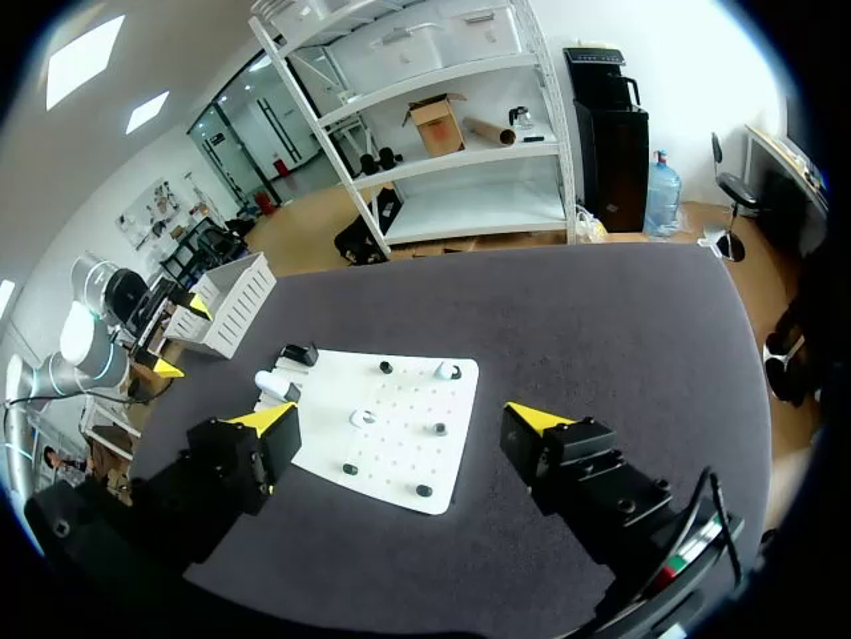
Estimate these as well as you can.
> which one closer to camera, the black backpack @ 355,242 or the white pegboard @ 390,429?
That would be the white pegboard.
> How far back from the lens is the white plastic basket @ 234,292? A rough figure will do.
Close to 480 millimetres.
